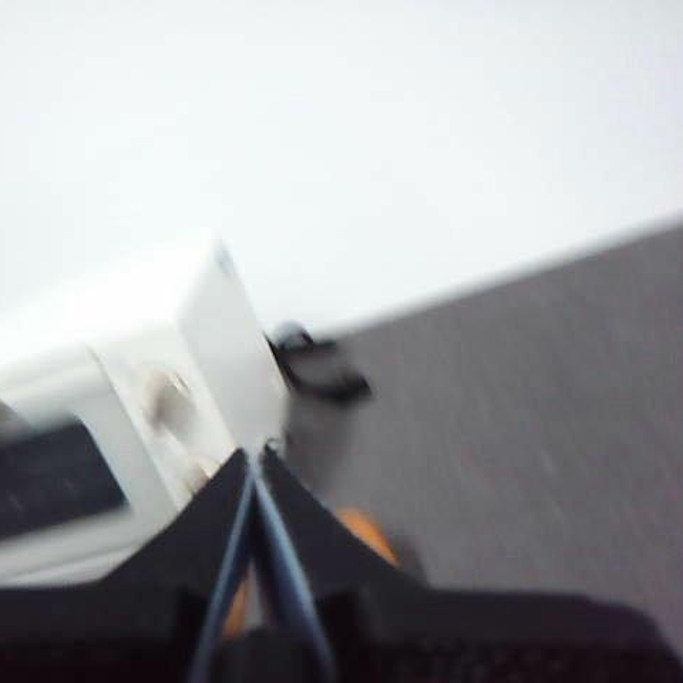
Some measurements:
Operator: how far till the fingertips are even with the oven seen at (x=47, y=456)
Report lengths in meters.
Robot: 0.301 meters
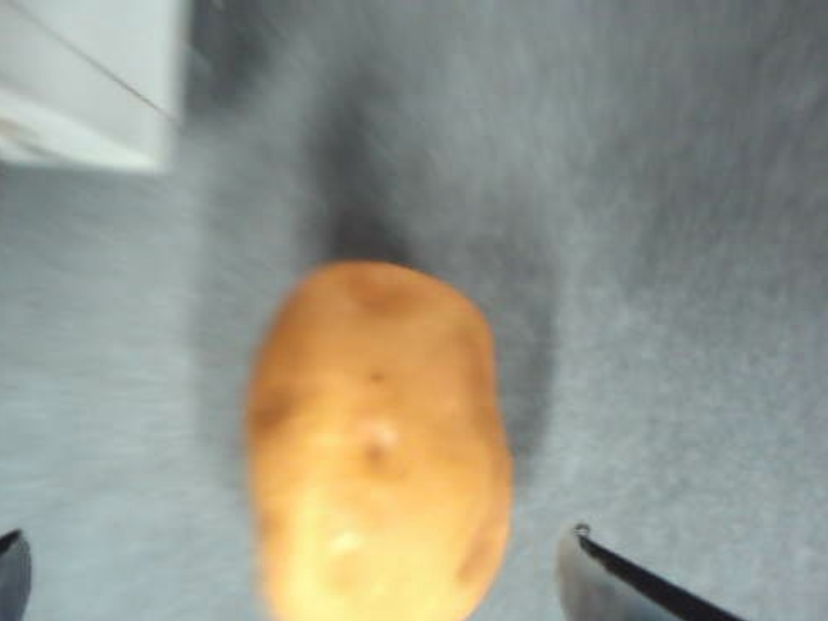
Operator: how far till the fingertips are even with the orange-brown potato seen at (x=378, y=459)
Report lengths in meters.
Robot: 0.023 meters
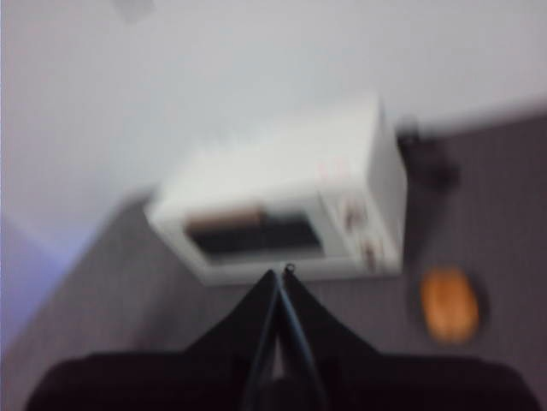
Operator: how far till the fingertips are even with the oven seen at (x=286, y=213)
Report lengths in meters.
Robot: 0.369 meters
